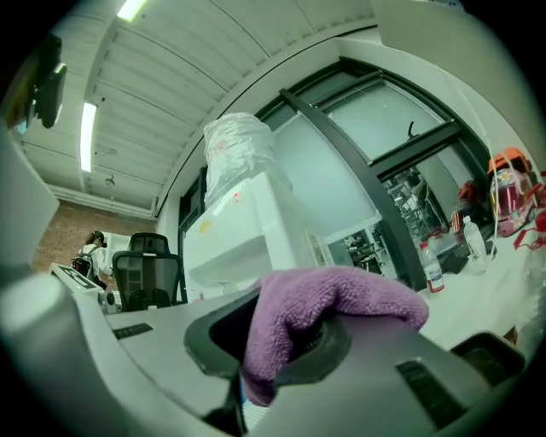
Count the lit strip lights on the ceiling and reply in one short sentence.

There are two lit strip lights on the ceiling.

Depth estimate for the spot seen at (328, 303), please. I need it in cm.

~5.1 cm

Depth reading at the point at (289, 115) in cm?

~124.9 cm

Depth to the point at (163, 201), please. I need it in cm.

~225.8 cm

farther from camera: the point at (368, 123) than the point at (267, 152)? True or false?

True

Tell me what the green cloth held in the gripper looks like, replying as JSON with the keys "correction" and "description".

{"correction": "The cloth in the gripper is purple, not green.", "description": "A fluffy, textured purple cloth draped over the gripper."}

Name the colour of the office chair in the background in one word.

Black

